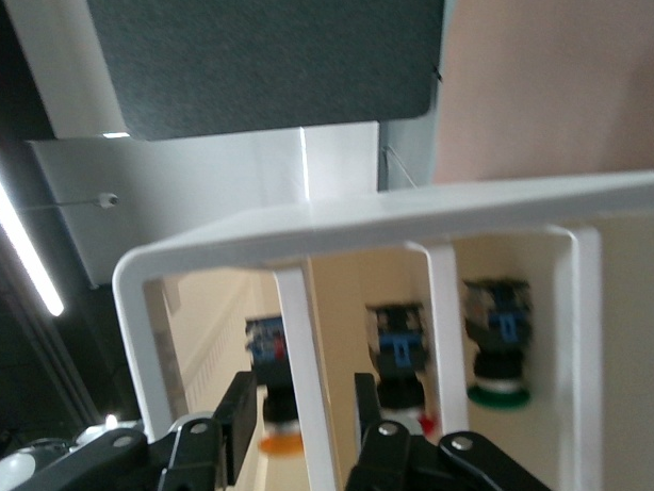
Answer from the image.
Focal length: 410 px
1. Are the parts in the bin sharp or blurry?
Blurry
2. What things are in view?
White divided bin, push-button switches, black gripper fingers, dark grey panel, ceiling light
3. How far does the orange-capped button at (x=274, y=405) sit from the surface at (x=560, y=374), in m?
0.156 metres
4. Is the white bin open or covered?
Open
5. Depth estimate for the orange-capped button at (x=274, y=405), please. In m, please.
0.231 metres
